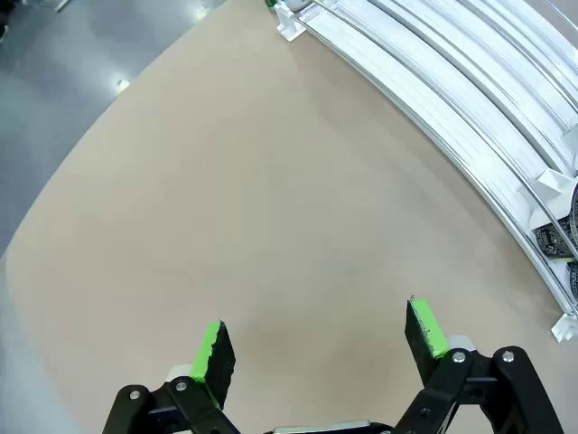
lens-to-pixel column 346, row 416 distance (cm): 22.5
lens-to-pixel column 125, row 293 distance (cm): 27.6
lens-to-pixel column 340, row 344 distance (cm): 23.3
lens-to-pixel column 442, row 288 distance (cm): 22.3
